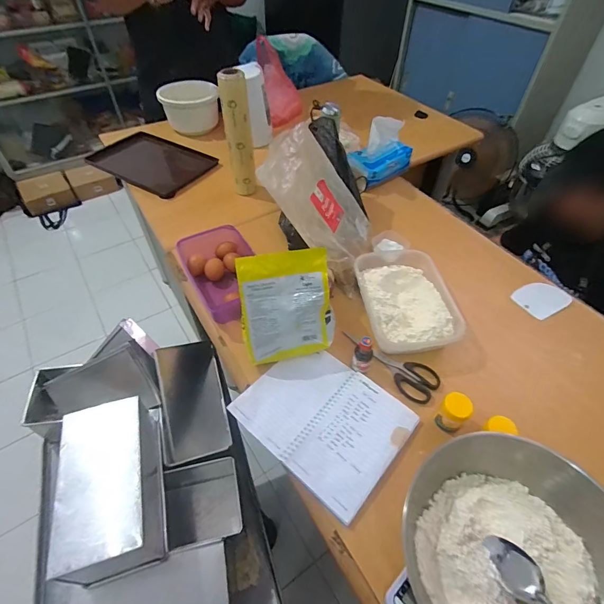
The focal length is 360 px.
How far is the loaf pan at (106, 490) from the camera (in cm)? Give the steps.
Opposite edges: (101, 404), (108, 578)
True size ≈ 29.6 cm
Apparent size = √((108 - 101)² + (578 - 404)²) = 174 px
Depth = focal length × true size / apparent size = 360 × 29.6 / 174 = 61.2 cm
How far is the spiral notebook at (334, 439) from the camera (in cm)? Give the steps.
Opposite edges: (270, 367), (382, 477)
True size ≈ 26.9 cm
Apparent size = √((382 - 270)² + (477 - 367)²) = 157 px
Depth = focal length × true size / apparent size = 360 × 26.9 / 157 = 61.7 cm
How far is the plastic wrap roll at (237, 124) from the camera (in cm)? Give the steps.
Opposite edges: (229, 68), (248, 196)
True size ≈ 34.7 cm
Apparent size = √((248 - 229)² + (196 - 68)²) = 129 px
Depth = focal length × true size / apparent size = 360 × 34.7 / 129 = 96.8 cm
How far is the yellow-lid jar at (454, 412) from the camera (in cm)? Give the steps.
Opposite edges: (463, 393), (446, 432)
True size ≈ 6.9 cm
Apparent size = √((463 - 446)² + (432 - 393)²) = 43 px
Depth = focal length × true size / apparent size = 360 × 6.9 / 43 = 57.8 cm
